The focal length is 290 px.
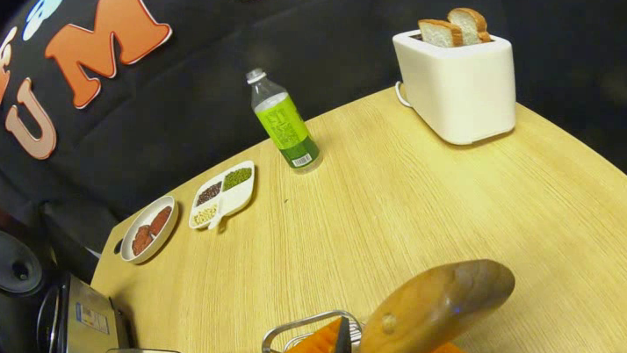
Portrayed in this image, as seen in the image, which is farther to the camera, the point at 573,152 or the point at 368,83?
the point at 368,83

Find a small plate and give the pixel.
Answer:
[147,229]

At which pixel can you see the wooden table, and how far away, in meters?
(501,210), 0.258 meters

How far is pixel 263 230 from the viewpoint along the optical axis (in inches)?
16.51

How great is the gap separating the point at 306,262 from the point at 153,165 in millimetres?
619

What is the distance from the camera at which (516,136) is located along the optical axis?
0.33 meters

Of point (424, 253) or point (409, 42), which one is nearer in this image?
point (424, 253)

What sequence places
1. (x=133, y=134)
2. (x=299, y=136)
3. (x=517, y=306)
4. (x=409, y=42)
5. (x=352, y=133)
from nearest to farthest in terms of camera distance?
(x=517, y=306) → (x=409, y=42) → (x=299, y=136) → (x=352, y=133) → (x=133, y=134)

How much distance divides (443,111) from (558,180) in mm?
183

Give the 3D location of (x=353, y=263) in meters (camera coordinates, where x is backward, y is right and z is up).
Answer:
(-0.298, 0.042, -0.110)

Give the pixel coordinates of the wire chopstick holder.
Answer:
[291,322]

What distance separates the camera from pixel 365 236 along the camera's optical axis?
0.32 metres

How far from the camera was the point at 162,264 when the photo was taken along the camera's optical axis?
48.5 centimetres

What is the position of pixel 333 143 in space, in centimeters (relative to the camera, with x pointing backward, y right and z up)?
(-53.3, 3.6, 7.1)

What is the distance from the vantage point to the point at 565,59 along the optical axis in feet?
1.39

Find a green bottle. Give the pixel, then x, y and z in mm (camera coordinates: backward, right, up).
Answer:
(282, 122), at (-430, -50, 95)

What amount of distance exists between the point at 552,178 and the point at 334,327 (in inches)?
12.54

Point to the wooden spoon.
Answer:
(436, 306)

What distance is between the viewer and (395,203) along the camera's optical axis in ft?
1.13

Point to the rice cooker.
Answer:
(71, 320)

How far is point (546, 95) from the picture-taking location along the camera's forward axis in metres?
0.54

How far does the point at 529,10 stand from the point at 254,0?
657mm

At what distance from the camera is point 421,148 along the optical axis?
1.336 feet
